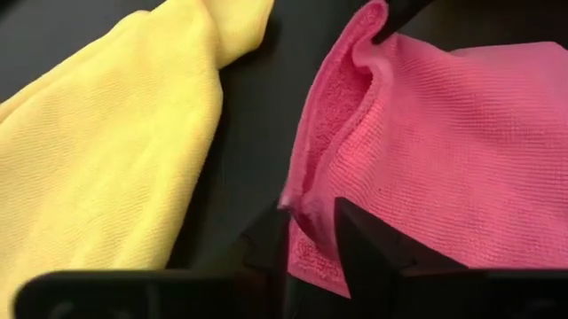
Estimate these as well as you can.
Getting the TCP in line with the pink cloth near (432, 136) takes 6.9 cm to the right and 1.5 cm up.
Measured sideways from the fingers, the position of the yellow towel near (109, 124) is 12.8 cm to the left.
